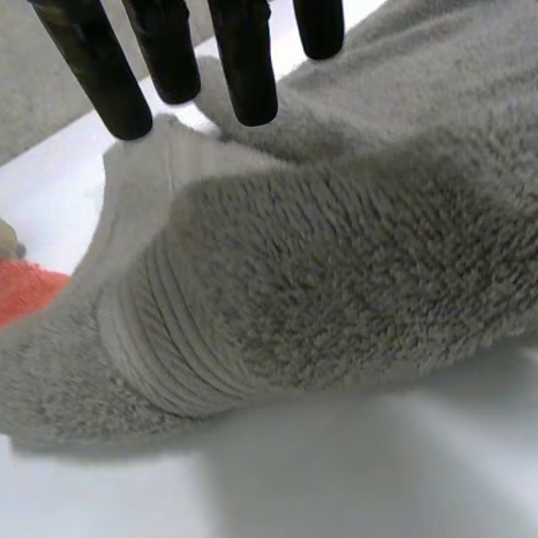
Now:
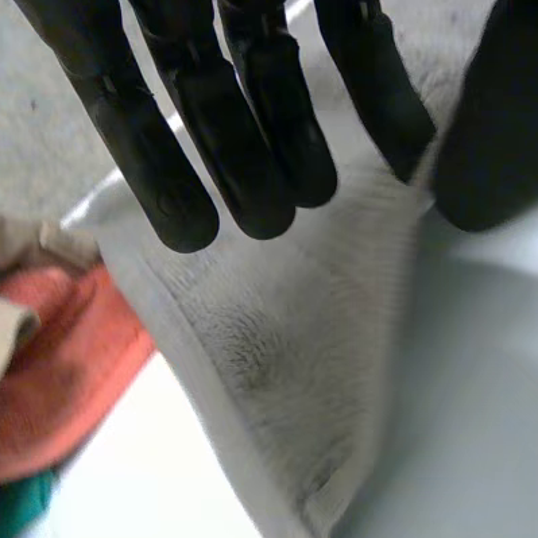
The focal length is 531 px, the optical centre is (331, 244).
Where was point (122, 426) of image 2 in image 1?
out of view
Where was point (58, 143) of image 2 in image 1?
out of view
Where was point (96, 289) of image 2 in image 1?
out of view
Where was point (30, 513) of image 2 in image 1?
out of view
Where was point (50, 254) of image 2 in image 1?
out of view
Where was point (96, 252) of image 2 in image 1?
[2, 247]
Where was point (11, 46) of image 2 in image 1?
out of view
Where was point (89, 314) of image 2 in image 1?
out of view
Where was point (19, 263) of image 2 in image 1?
out of view
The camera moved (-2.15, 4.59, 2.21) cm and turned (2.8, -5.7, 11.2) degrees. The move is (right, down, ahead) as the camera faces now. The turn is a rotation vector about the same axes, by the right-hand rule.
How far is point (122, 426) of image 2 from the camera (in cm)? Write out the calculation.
Same point in image 1: out of view, so can't triangulate
Estimated depth ≈ 19.2 cm
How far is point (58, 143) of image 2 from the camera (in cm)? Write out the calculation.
Same point in image 1: out of view, so can't triangulate
Estimated depth ≈ 53.8 cm
